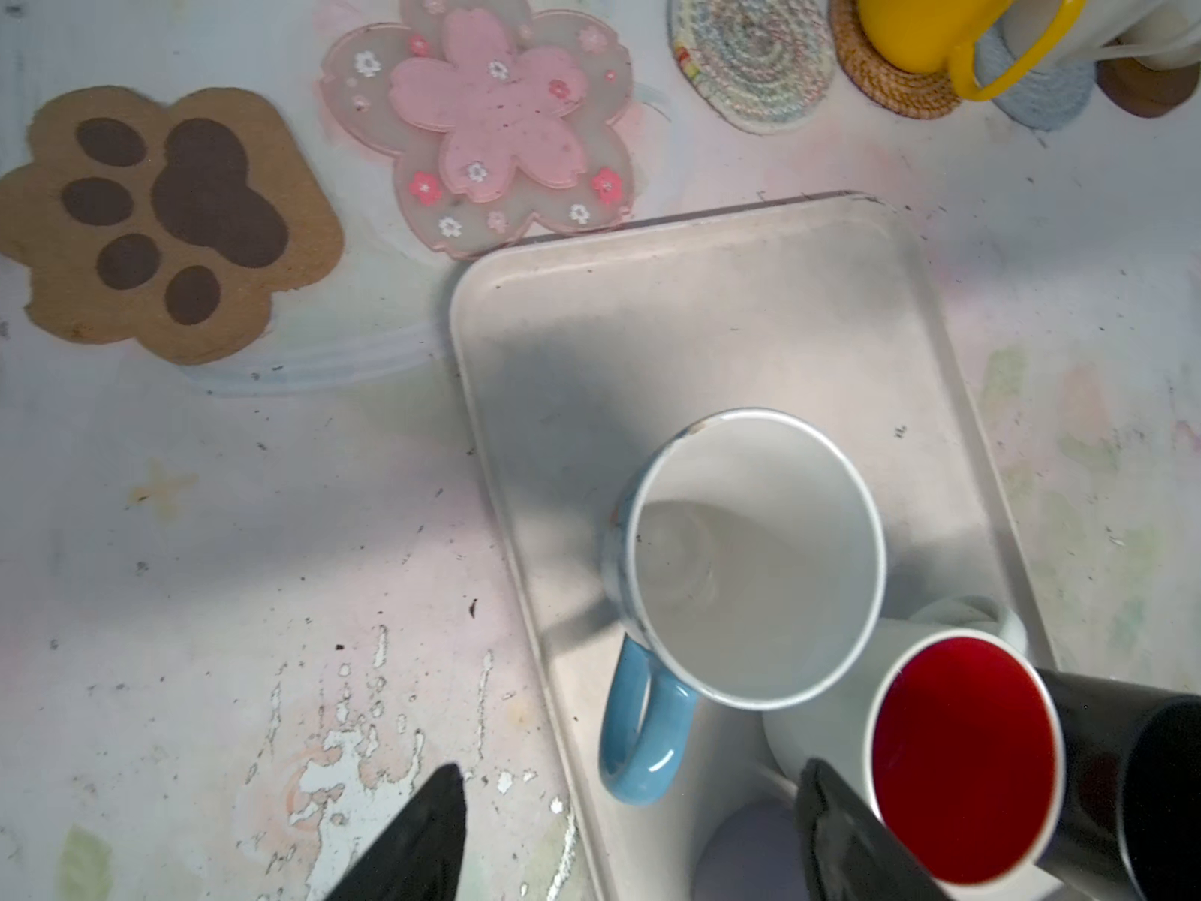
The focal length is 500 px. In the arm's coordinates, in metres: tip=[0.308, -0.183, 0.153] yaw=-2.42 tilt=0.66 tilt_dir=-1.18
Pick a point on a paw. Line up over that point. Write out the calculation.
Paw: at (161, 225)
Where the gripper would land: (548, 661)
Error right in the image ≈ -0.163 m
Error up in the image ≈ 0.171 m
Image right, in the arm's axes = (cos(yaw), sin(yaw)) = (cos(-2.42), sin(-2.42)) = (-0.751, -0.661)
Image up, in the arm's axes = (-sin(yaw), cos(yaw)) = (0.661, -0.751)
Move = error right · image right + error up · image up = -0.163 · (-0.751, -0.661) + 0.171 · (0.661, -0.751) = (0.235, -0.021) m
New position = tip + move = (0.308, -0.183) + (0.235, -0.021) = (0.543, -0.204) m
Distance to move = √(0.235² + (-0.021)²) = 0.236 m
Lined up before the move (within 0.02 m)? 0.236 ≥ 0.02, so no
